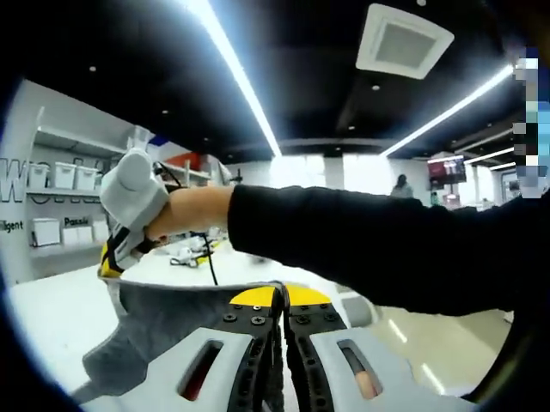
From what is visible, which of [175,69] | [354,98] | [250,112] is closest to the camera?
[175,69]

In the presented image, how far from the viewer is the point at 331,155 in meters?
5.541

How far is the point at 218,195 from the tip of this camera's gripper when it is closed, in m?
0.115

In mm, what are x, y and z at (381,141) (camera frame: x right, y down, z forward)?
(2816, -1761, 4210)

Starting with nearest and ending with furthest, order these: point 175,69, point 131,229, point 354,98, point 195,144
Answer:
1. point 131,229
2. point 175,69
3. point 354,98
4. point 195,144

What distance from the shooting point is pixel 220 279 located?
2.230 feet

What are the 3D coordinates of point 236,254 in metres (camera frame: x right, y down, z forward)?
(-0.258, 0.305, 1.088)

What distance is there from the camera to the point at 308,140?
15.113 ft

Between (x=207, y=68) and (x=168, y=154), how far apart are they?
2.517m

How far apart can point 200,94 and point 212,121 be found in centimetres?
94.3

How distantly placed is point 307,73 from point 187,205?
254.8 cm

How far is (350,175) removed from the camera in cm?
543.2

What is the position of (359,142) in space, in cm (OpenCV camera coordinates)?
(223.7, -174.5, 445.7)

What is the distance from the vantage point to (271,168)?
5846 mm

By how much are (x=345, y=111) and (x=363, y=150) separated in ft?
8.544

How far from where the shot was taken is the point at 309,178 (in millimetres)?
5648

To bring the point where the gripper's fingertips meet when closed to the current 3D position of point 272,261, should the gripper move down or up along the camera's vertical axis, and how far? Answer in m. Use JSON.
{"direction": "down", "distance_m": 0.245}

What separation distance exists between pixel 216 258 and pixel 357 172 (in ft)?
17.894

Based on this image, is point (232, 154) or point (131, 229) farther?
point (232, 154)

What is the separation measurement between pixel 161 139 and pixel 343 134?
167.08 inches

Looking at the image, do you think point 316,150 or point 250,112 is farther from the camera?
point 316,150

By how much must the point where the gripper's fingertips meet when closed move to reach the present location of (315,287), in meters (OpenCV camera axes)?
(0.136, 0.239, 0.469)

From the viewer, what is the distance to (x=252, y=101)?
2333 millimetres

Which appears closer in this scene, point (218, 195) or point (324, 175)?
point (218, 195)

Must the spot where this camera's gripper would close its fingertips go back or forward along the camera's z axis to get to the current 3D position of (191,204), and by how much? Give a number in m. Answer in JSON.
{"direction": "forward", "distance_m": 0.065}

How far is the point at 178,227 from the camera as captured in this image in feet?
0.634

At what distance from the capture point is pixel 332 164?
5551 mm
